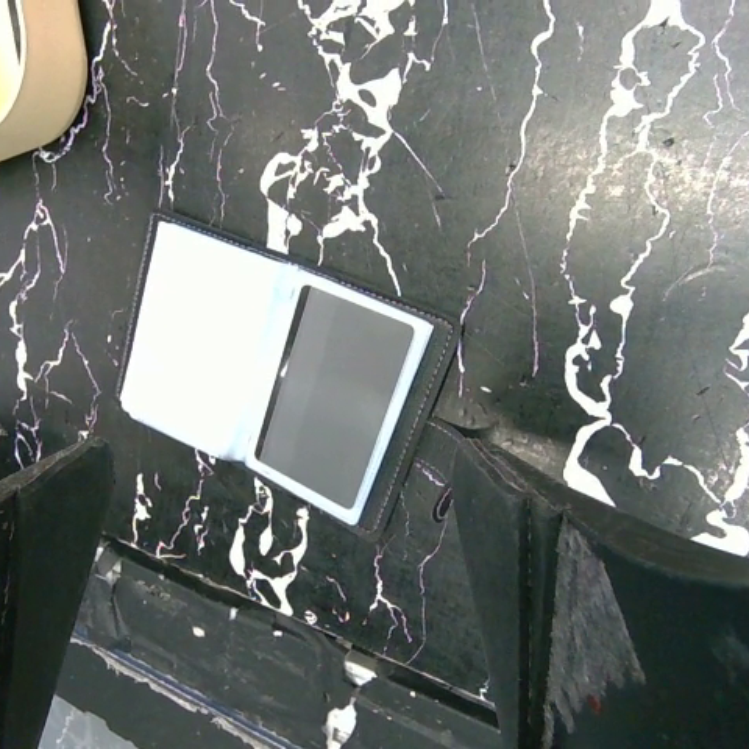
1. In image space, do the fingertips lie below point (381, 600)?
no
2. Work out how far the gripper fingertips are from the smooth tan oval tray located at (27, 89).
22.5 centimetres
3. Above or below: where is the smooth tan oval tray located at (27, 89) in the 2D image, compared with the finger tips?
above
